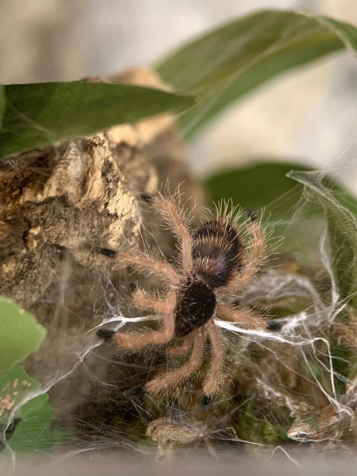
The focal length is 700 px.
Query: I need to know: is the spider over 3.5cm from the camera? Yes or no?
Result: yes
Query: Estimate how far from the lens the spot at pixel (0, 305) is.
Result: 5.9cm.
Query: What's the distance between the spot at pixel (276, 182) and the spider at (195, 293)?
Result: I get 2.5cm.
Query: Determine whether the spot at pixel (276, 182) or the spot at pixel (37, 239) is closer to the camera.
Result: The spot at pixel (37, 239) is closest.
Query: How far is the spot at pixel (165, 387) from the spot at pixel (37, 239)?
Result: 1.9cm or so.
Query: Estimate the distance from the camera to the spot at pixel (165, 387).
Result: It's roughly 6.9cm from the lens.
